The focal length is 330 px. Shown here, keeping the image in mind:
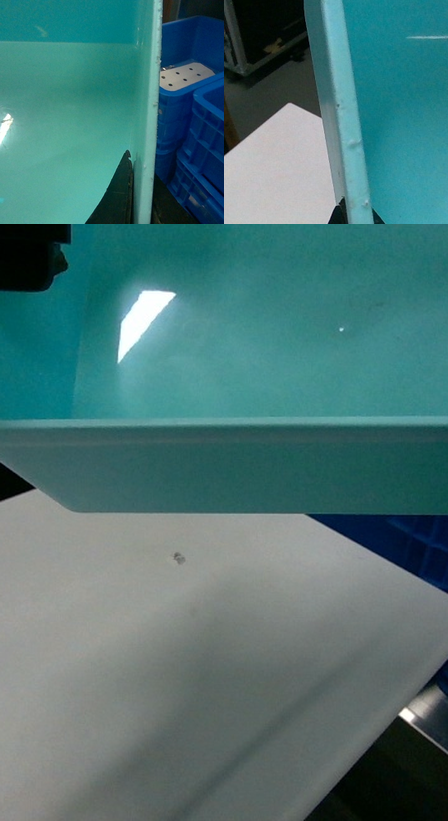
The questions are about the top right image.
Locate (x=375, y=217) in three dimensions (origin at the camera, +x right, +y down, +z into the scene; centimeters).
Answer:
(1.1, 2.8, 8.7)

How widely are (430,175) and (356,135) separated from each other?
4.37 inches

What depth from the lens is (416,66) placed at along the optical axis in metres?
0.177

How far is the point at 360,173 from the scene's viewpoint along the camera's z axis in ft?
0.223

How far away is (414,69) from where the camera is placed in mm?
177

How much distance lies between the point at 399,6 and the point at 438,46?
0.029 meters

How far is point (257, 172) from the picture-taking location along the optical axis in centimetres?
49.5

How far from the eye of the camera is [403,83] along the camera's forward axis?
0.572ft

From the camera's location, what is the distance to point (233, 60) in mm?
1540

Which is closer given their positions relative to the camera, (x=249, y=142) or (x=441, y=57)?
(x=441, y=57)

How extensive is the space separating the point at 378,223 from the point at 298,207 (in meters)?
0.387

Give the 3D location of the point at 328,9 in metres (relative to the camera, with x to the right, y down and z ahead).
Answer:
(-0.001, -0.019, 0.064)

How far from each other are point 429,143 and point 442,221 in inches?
1.53

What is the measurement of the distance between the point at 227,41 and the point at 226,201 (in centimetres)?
116.1

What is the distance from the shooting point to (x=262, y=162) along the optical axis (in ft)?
1.678

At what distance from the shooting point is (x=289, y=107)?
0.609 metres

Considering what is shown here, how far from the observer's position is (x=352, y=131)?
6.6 cm

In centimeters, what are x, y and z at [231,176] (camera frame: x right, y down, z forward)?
(-15.7, 9.8, 48.7)

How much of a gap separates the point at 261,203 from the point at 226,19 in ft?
3.706
